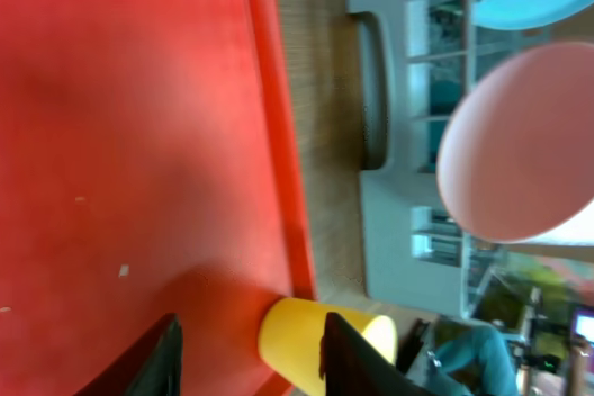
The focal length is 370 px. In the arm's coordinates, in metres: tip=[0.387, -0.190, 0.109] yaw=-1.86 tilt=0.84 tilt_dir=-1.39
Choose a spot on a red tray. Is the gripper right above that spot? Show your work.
Red tray: pixel (99, 199)
Spot straight below the gripper: (81, 248)
Error right in the picture ~ 0.010 m
Error up in the picture ~ 0.024 m
Picture right, in the arm's axes = (cos(yaw), sin(yaw)) = (cos(-1.86), sin(-1.86)) = (-0.285, -0.958)
Picture up, in the arm's axes = (-sin(yaw), cos(yaw)) = (0.958, -0.285)
Move = error right * picture right + error up * picture up = 0.010 * (-0.285, -0.958) + 0.024 * (0.958, -0.285) = (0.020, -0.016) m
New position = tip + move = (0.387, -0.190) + (0.020, -0.016) = (0.407, -0.206) m
Length of the move = sqrt(0.020**2 + (-0.016)**2) = 0.026 m
Lined up (within 0.02 m)? 0.026 >= 0.02, so no
